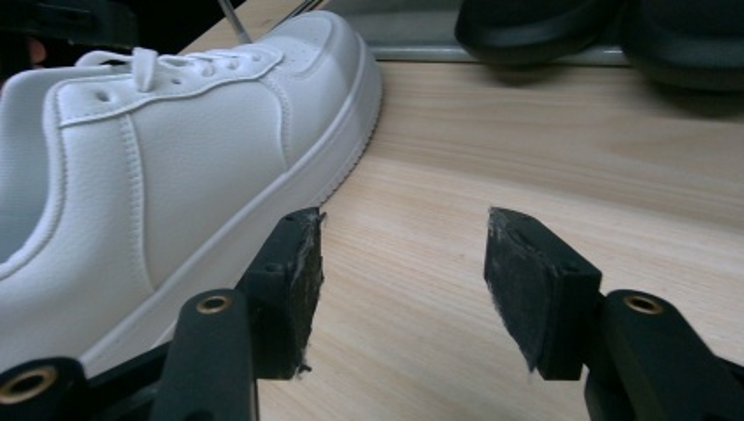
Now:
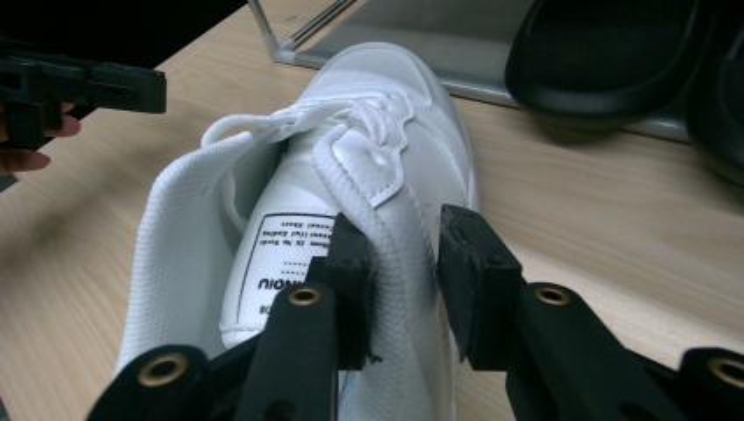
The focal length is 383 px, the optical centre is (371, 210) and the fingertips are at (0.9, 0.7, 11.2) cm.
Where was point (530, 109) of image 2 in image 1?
[479, 53]
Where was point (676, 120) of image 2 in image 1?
[613, 45]
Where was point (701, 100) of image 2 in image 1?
[628, 16]
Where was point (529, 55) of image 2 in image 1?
[474, 4]
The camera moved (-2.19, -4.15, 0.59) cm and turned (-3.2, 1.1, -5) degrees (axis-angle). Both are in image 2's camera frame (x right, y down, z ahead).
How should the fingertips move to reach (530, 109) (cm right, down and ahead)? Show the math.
Same point in image 1: (479, 53)
Lens distortion: small
Corrected for the turn = (479, 53) rotated by (3.2, -1.1, 5) degrees = (488, 38)
Disparity in y = 38 − 109 = -71 px
Pixels from centre = 38 − 210 = -172 px
Depth = (focal length × move down − pixels from centre × move ahead) ÷ disparity = (383 × (-4.15) − (-172) × 0.59) ÷ (-71) = (-1589.45 − (-101.48)) ÷ (-71) = -1487.97 ÷ (-71) = 21.0 cm
Right of the camera = (x − centre x) × depth ÷ focal length = (530 − 371) × 21.0 ÷ 383 = 8.7 cm
Down from the camera = (y − centre y) × depth ÷ focal length = (109 − 210) × 21.0 ÷ 383 = -5.5 cm
Offset = (right, down, depth) − fingertips = (8.7, -5.5, 21.0) − (0.9, 0.7, 11.2) = (7.8, -6.2, 9.8) cm
Would closing now pinch that exact spot? no
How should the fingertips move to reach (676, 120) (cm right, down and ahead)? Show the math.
Same point in image 1: (613, 45)
Lens distortion: small
Corrected for the turn = (613, 45) rotated by (3.2, -1.1, 5) degrees = (623, 43)
Disparity in y = 43 − 120 = -77 px
Pixels from centre = 43 − 210 = -167 px
Depth = (focal length × move down − pixels from centre × move ahead) ÷ disparity = (383 × (-4.15) − (-167) × 0.59) ÷ (-77) = (-1589.45 − (-98.53)) ÷ (-77) = -1490.92 ÷ (-77) = 19.4 cm
Right of the camera ≈ 15.6 cm
Down from the camera ≈ -4.6 cm
Offset = (right, down, depth) − fingertips = (15.6, -4.6, 19.4) − (0.9, 0.7, 11.2) = (14.7, -5.3, 8.2) cm
Would closing now pinch that exact spot? no
